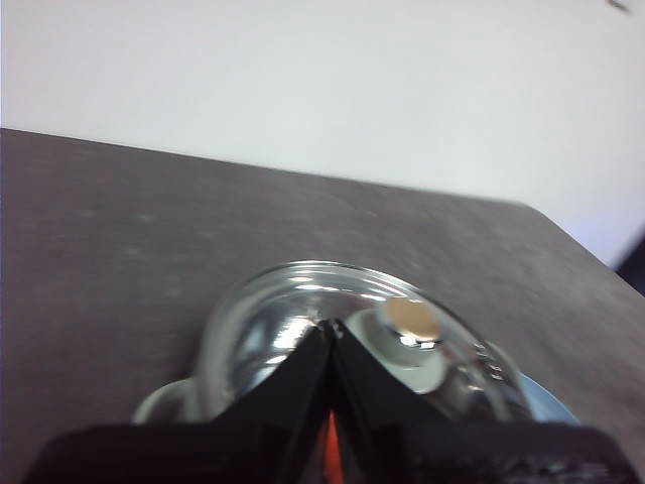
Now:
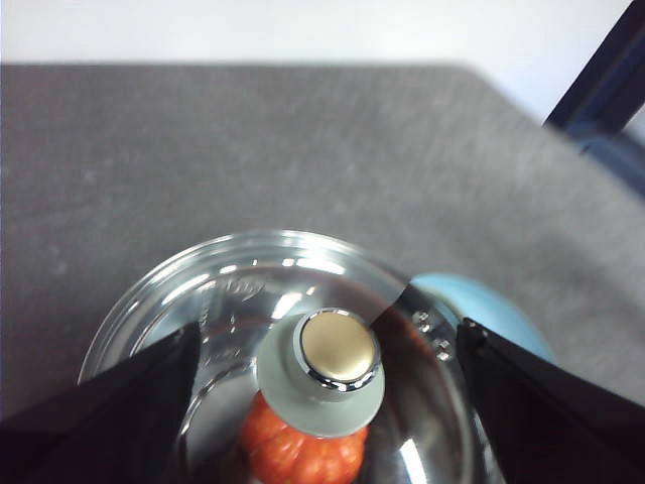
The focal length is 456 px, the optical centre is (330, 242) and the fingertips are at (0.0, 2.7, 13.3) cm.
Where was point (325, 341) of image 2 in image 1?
[401, 314]
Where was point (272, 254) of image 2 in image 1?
[353, 285]
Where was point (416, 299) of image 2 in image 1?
[473, 334]
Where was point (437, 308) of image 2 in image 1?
[492, 342]
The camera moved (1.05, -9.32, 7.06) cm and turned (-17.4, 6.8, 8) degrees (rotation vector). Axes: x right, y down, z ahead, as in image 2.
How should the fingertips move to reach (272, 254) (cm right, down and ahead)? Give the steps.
Same point in image 1: (353, 285)
Lens distortion: small
With the camera's turn undone = (353, 285) rotated by (17.4, -6.8, -8) degrees = (294, 145)
Shift in y = 145 − 254 = -109 px
Pixels from centre = 145 − 242 = -97 px
Depth = (focal length × move down − pixels from centre × move ahead) / shift = (456 × (-9.32) − (-97) × 7.06) / (-109) = (-4249.92 − (-684.82)) / (-109) = -3565.1 / (-109) = 32.7 cm
Right of the camera = (x − centre x) × depth / focal length = (272 − 330) × 32.7 / 456 = -4.2 cm
Down from the camera = (y − centre y) × depth / focal length = (254 − 242) × 32.7 / 456 = 0.9 cm
Offset = (right, down, depth) − fingertips = (-4.2, 0.9, 32.7) − (0.0, 2.7, 13.3) = (-4.2, -1.8, 19.4) cm
Would the fingertips close on that exact spot? no
